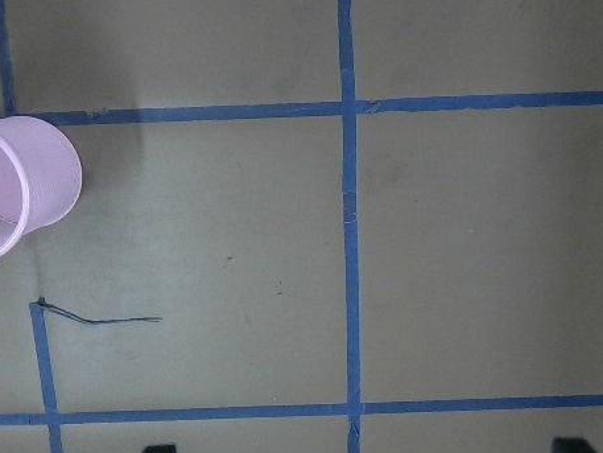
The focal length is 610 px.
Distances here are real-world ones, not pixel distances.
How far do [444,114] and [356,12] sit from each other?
0.314 ft

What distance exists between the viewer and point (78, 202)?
18.38 inches

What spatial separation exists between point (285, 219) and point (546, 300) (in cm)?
21.3

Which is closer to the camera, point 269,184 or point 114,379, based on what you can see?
point 269,184

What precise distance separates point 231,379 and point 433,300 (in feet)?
0.568

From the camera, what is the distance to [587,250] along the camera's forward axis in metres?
0.465

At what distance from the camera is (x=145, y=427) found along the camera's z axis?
1.655 feet

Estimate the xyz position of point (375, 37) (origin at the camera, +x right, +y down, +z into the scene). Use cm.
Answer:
(5.3, -13.4, 43.8)

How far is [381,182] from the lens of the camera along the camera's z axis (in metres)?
0.459

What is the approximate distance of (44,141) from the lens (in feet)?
1.364

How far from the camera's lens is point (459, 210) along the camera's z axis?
0.462 m

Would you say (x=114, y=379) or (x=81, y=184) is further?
(x=114, y=379)

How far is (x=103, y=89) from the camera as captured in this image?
44.9cm

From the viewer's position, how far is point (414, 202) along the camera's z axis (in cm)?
46.1

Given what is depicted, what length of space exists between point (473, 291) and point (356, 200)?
116 mm

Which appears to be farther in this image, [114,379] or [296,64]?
[114,379]

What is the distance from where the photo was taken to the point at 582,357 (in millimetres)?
483

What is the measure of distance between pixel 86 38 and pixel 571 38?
346 millimetres

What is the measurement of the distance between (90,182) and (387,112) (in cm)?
22.7

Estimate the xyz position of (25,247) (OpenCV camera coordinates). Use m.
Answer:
(-0.211, 0.016, 0.475)

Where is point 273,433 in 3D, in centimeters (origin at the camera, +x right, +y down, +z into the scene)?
(-2.3, 17.0, 50.3)
